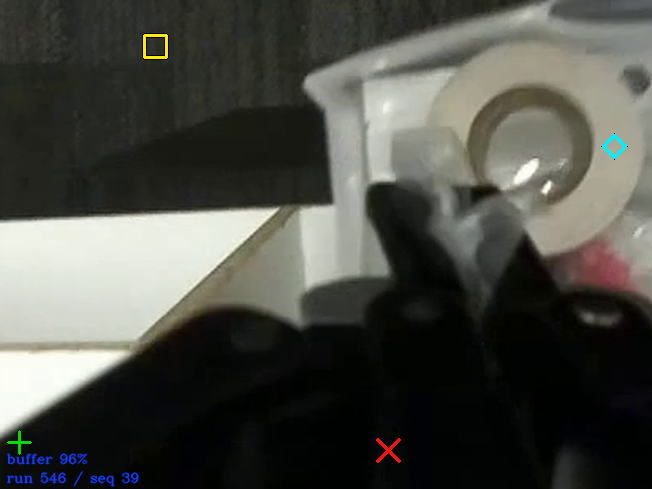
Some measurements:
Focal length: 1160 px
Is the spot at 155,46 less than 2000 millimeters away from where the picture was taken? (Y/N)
Y
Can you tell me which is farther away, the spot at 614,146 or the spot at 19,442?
spot at 614,146
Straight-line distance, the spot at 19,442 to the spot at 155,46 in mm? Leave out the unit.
1121
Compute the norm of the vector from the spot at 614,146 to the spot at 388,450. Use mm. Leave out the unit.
216
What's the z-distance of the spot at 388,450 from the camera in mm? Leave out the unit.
97
